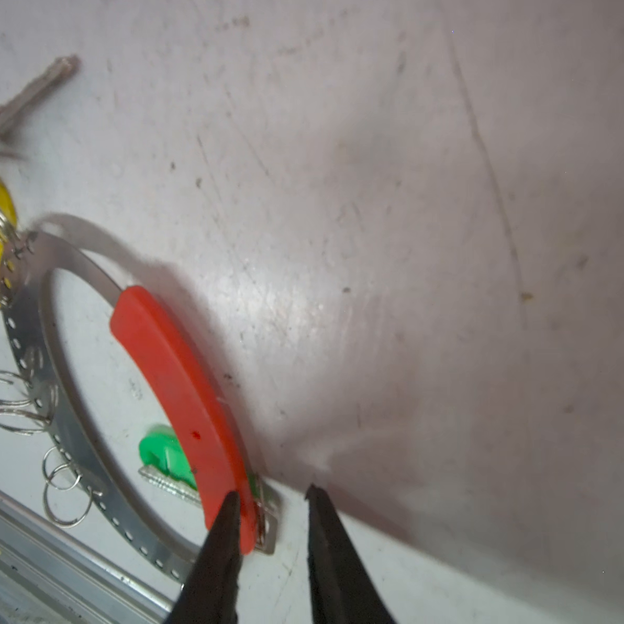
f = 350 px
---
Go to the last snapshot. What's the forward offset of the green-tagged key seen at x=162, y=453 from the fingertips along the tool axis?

0.026 m

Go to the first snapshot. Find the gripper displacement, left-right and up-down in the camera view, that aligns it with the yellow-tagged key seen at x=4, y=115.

0.070 m to the left / 0.089 m up

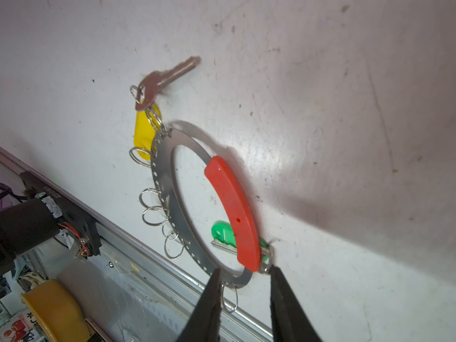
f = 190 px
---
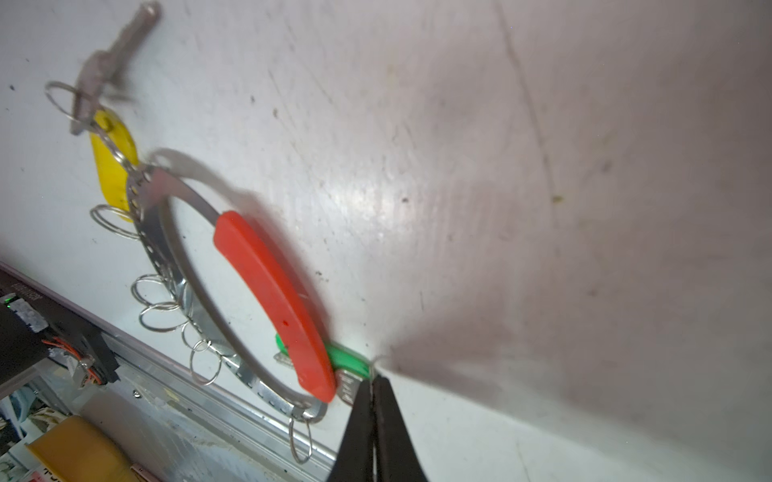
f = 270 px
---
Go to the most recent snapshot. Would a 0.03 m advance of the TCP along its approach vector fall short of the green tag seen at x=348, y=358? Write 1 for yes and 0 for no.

0

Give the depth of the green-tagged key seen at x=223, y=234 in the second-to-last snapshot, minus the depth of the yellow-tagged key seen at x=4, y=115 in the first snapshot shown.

0.056 m

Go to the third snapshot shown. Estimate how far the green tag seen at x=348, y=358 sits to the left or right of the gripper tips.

0.007 m to the left

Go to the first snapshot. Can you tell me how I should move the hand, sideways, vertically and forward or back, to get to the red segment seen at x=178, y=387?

0.023 m to the left / 0.027 m up / 0.015 m forward

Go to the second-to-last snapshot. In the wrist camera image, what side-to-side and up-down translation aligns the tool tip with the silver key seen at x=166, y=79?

0.047 m to the left / 0.079 m up

